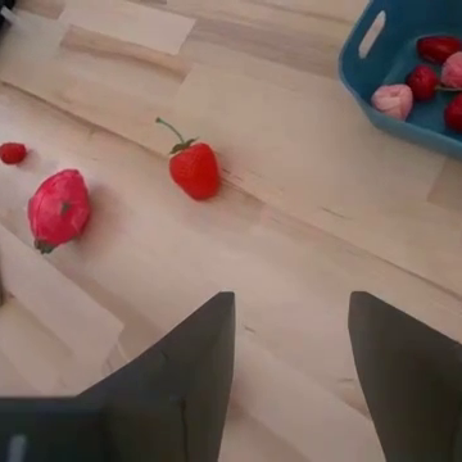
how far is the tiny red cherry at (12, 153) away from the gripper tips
About 43.9 centimetres straight-line.
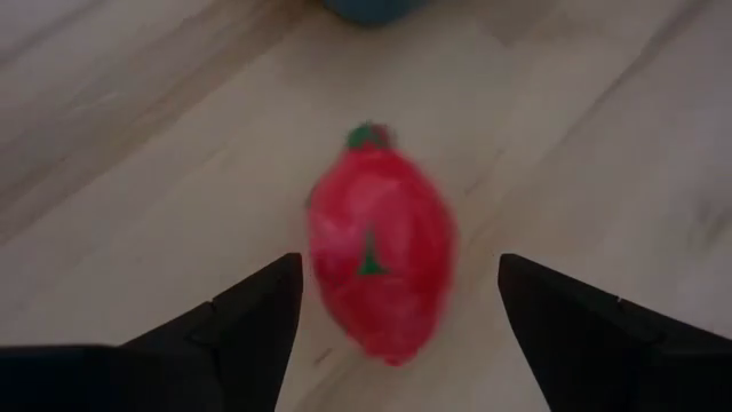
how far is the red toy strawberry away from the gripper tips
About 1.7 centimetres straight-line.
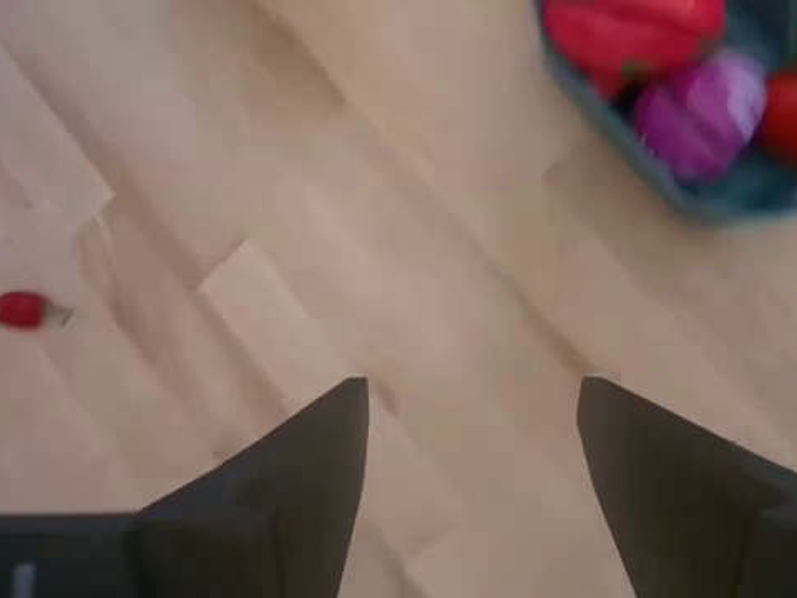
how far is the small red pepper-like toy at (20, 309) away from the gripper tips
About 31.6 centimetres straight-line.
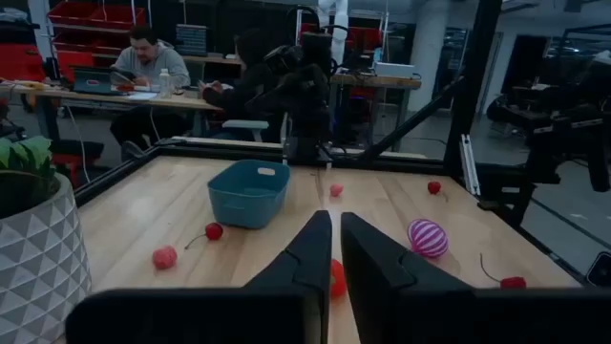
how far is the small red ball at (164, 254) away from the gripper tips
About 32.7 centimetres straight-line.
